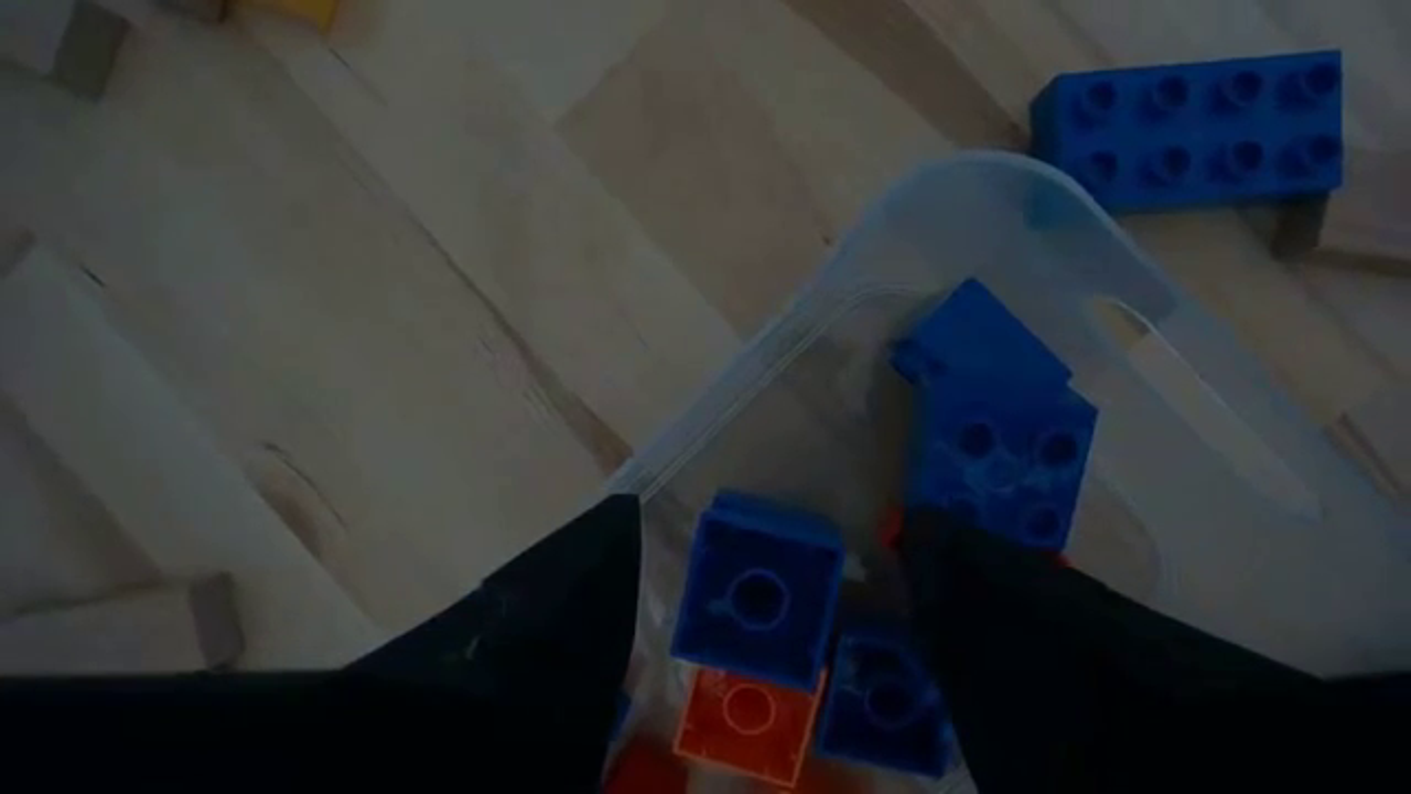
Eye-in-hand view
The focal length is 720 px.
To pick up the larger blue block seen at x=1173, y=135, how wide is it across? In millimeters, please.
32 millimeters.
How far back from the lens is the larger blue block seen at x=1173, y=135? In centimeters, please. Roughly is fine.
17 centimeters.
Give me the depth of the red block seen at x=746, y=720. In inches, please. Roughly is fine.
7 inches.
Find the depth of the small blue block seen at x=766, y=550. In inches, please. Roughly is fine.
6 inches.
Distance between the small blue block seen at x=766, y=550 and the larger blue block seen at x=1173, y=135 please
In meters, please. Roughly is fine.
0.14 meters.
